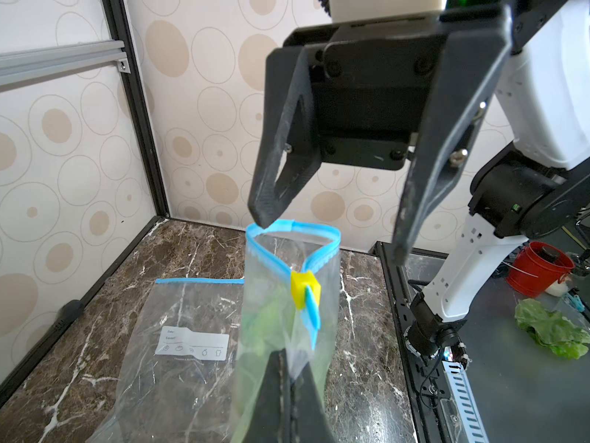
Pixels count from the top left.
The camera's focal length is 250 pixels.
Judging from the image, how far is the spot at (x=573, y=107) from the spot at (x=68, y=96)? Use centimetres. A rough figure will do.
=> 76 cm
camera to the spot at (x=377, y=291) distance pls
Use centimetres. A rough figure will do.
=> 67 cm
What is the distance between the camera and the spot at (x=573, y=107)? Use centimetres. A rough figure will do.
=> 24 cm
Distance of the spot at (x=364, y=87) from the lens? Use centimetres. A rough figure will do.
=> 12 cm
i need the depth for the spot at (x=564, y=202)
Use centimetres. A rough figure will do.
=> 29 cm
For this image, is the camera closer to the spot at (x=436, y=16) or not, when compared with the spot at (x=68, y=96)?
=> yes
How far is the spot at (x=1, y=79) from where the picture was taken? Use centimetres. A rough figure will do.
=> 34 cm
